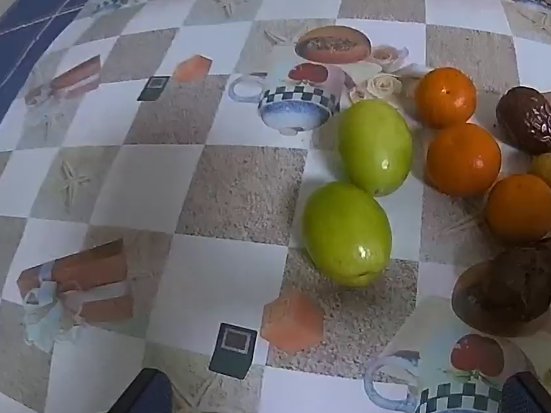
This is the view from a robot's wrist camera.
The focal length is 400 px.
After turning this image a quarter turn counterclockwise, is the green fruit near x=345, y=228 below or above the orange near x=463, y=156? below
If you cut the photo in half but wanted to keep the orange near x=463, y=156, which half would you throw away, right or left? left
